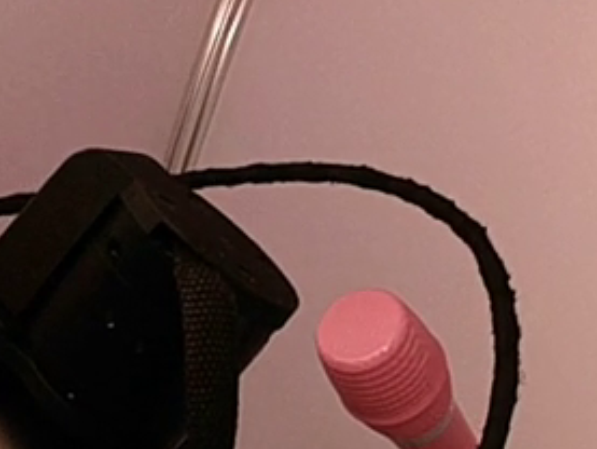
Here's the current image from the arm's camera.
Looking through the camera, the surface at (343, 156) is about 79.6 cm away.
Given the surface at (85, 197) and the surface at (281, 368), the farther one from the lens is the surface at (281, 368).
The distance of the surface at (298, 268) from the surface at (524, 240) is about 26.8 cm.
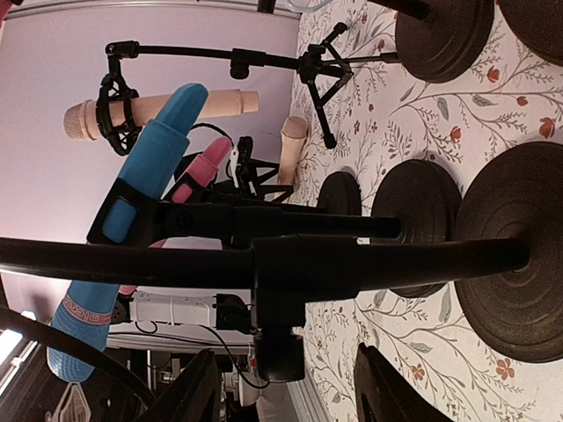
Looking through the camera, the surface at (544, 180) is about 10.6 cm away.
Given the surface at (464, 377) and the surface at (91, 195), the farther one from the lens is the surface at (91, 195).
The distance of the surface at (47, 288) from the surface at (464, 377) is about 108.3 cm.
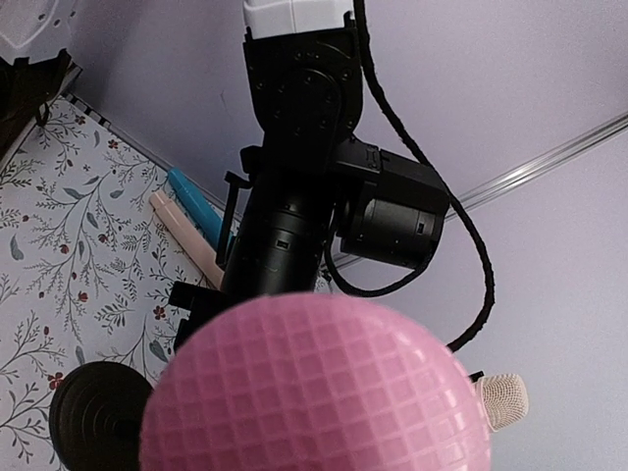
Looking through the camera, the surface at (124, 143) is about 43.6 cm away.
Given the surface at (440, 326) and the surface at (216, 92), the farther one from the lens is the surface at (440, 326).
The distance of the surface at (217, 172) from the surface at (354, 53) is about 52.8 cm.
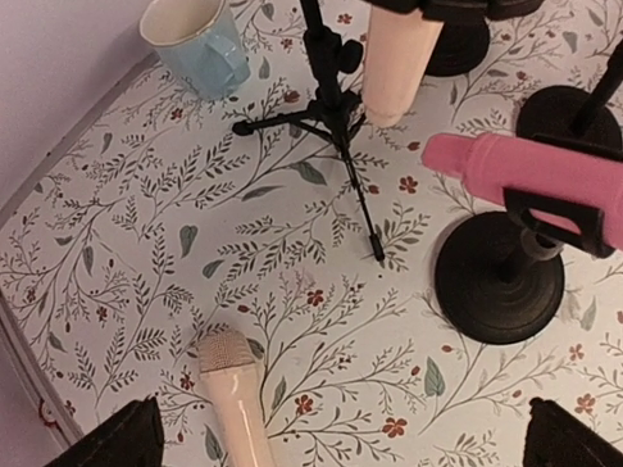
Looking through the camera, the surface at (51, 377) is about 38.8 cm away.
Given the surface at (142, 152) and the surface at (528, 408), the farther one from the lens is the surface at (142, 152).
The distance of the surface at (51, 377) from the surface at (114, 25) is about 39.8 cm.
